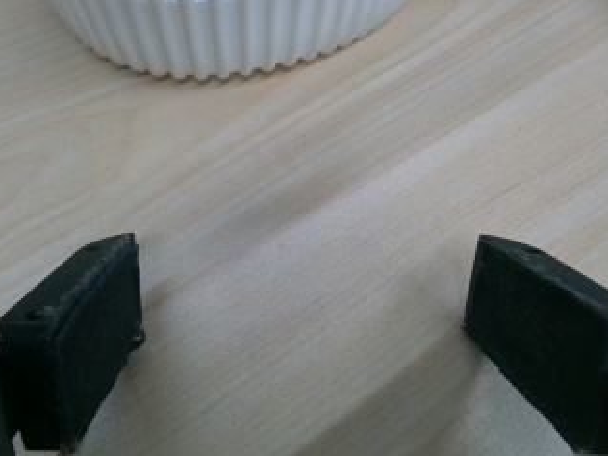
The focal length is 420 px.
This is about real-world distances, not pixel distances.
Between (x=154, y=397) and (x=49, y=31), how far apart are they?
0.479 feet

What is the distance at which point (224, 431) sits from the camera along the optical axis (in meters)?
0.095

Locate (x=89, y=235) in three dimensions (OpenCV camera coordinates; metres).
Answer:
(-0.062, 0.002, 0.116)

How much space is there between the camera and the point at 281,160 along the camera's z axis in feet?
0.433

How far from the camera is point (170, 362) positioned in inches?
3.99

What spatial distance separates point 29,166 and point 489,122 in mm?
151

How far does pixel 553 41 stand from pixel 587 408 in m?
0.147

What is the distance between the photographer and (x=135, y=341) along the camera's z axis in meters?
0.101

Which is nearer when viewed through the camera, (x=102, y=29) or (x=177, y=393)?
(x=177, y=393)

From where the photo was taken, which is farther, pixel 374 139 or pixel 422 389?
pixel 374 139

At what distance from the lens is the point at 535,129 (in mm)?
144

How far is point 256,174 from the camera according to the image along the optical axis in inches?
5.08

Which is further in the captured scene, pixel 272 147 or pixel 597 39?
pixel 597 39

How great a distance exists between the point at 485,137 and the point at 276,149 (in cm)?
6.9

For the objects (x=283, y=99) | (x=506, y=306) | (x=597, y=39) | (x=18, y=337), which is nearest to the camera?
(x=18, y=337)

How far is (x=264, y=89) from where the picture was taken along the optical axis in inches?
5.75

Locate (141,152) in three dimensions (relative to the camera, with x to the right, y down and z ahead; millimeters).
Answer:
(-52, -24, 130)

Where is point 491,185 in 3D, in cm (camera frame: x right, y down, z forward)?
(5.7, -1.3, 13.3)

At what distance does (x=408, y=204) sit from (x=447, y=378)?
0.161ft

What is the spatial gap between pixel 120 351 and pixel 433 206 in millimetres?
94

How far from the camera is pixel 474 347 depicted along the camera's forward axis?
0.109 meters

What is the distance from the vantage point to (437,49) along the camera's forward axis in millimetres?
160

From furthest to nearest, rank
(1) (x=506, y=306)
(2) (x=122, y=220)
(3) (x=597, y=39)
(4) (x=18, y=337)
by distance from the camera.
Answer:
(3) (x=597, y=39), (2) (x=122, y=220), (1) (x=506, y=306), (4) (x=18, y=337)
